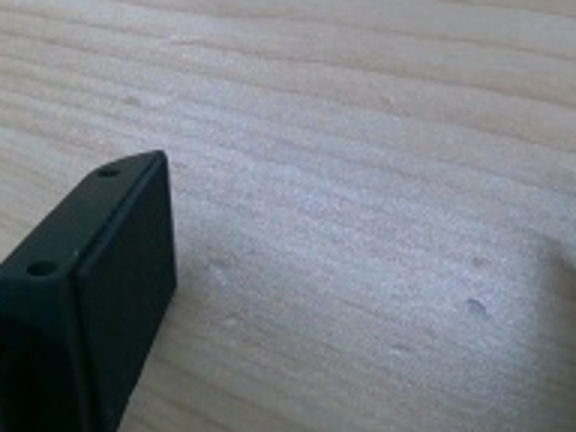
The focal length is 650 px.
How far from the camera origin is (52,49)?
0.13 m

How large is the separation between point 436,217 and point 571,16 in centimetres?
5.4

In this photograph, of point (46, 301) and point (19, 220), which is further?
point (19, 220)

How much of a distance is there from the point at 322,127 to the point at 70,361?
6.5 cm

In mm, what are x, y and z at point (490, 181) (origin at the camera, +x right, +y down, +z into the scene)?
(35, -6, 111)

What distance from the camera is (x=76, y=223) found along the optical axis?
0.07 meters

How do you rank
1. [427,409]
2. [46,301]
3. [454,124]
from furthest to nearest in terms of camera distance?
[454,124] → [427,409] → [46,301]

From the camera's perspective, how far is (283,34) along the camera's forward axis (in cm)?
12.7

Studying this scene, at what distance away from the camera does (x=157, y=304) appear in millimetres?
92

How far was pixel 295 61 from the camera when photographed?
12.4 cm

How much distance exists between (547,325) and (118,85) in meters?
0.09

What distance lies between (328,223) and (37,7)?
76 mm

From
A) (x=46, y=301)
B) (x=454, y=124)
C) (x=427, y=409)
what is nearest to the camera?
(x=46, y=301)

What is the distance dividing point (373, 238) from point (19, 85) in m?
0.07

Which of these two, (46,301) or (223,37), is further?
(223,37)

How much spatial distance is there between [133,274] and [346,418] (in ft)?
0.13

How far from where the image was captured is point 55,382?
2.70 inches

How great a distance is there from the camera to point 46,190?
11.4 cm

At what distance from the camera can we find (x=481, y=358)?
9.8 cm

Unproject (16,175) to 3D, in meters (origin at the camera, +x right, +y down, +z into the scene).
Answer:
(-0.047, -0.007, 0.116)

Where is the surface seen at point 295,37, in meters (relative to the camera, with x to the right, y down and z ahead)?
(0.002, -0.035, 0.126)

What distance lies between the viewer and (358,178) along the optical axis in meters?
0.11

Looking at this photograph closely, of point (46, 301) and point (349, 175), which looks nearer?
point (46, 301)
